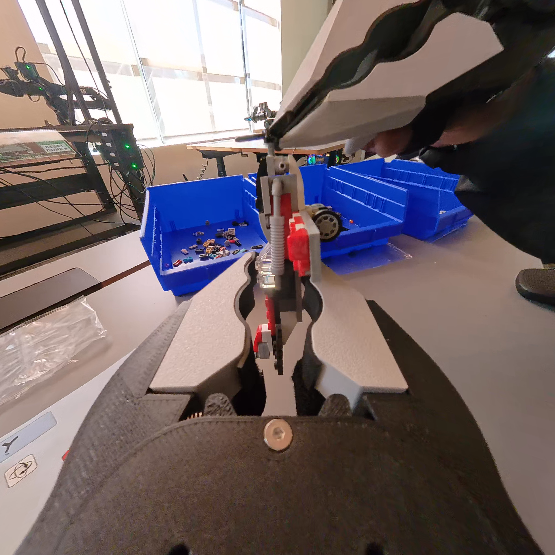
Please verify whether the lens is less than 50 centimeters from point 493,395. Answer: yes
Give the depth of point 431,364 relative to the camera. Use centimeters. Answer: approx. 6.9 centimeters
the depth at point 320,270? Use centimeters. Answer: approx. 10.2 centimeters
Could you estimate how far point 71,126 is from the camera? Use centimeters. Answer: approx. 127.3 centimeters
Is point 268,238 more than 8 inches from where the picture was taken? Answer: no
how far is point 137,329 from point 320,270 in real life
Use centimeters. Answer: approx. 29.0 centimeters
